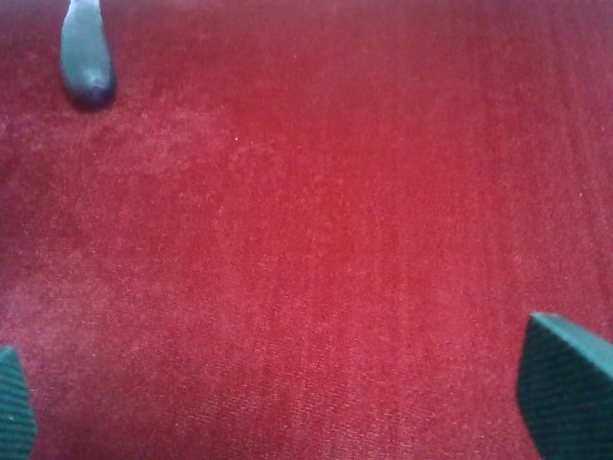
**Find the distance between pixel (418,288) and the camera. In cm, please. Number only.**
40

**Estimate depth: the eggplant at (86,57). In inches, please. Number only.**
20

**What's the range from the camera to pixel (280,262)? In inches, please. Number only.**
17

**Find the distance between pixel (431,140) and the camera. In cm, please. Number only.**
47

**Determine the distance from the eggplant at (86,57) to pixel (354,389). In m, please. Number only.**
0.36

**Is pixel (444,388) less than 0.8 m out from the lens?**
Yes.

